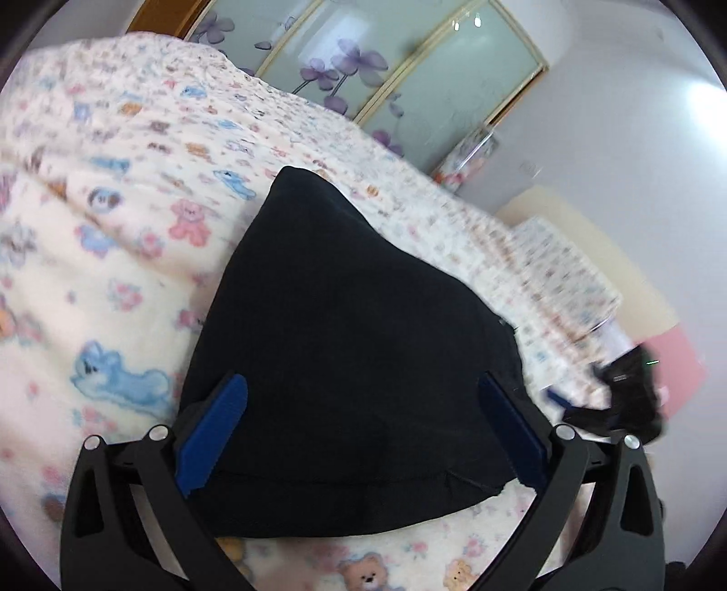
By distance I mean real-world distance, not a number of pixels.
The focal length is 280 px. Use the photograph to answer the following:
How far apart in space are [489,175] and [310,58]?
1.590m

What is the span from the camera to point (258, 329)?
12.9cm

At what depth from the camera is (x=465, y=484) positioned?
14.2 cm

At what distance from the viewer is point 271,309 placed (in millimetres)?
139

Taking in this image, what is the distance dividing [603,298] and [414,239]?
947 mm

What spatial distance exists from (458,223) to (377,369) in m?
1.011

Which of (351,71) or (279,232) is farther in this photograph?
(351,71)

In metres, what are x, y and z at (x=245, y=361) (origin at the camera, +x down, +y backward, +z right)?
(0.029, -0.117, -0.053)

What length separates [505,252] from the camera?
1.090 meters

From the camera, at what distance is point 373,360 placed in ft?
0.525

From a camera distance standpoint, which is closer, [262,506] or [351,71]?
[262,506]

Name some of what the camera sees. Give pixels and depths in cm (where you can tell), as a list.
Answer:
- folded pants [355, 364]: 15.2 cm
- bed [114, 282]

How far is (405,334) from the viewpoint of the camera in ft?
0.608

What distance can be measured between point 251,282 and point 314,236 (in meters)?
0.057

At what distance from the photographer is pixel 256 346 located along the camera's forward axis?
124 mm

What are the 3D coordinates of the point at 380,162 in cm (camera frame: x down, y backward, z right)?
(-49.0, -93.5, 6.4)

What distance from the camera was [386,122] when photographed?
6.128 feet

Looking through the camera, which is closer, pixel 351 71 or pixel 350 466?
pixel 350 466
